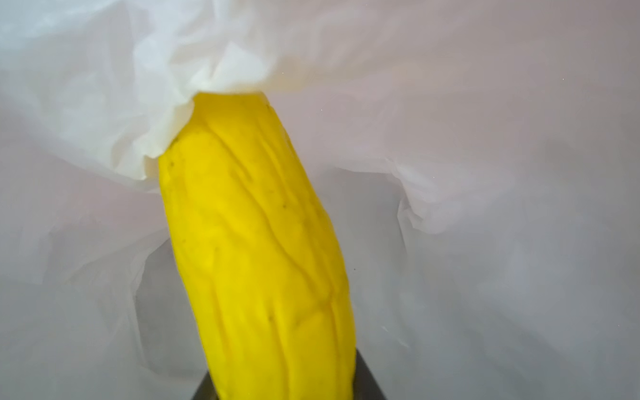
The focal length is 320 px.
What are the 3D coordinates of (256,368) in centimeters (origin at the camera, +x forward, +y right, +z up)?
(7.0, -1.4, -3.4)

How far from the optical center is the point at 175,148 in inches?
2.55

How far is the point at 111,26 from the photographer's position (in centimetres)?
5.6

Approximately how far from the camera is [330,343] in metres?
0.076

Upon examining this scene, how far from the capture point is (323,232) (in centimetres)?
8.1

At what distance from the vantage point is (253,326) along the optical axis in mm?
70

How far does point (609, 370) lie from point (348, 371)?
232 millimetres

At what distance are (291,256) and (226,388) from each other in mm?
31

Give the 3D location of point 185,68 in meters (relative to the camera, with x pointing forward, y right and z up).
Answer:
(0.058, -0.026, 0.023)

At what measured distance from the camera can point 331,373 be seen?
75 millimetres

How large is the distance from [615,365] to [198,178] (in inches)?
10.99

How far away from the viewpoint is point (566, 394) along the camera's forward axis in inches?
8.71

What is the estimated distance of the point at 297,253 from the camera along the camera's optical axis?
0.075 m

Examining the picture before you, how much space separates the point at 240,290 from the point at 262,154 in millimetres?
29

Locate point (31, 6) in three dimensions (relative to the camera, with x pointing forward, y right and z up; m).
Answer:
(0.056, -0.057, 0.036)

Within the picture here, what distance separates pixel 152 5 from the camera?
0.174 ft
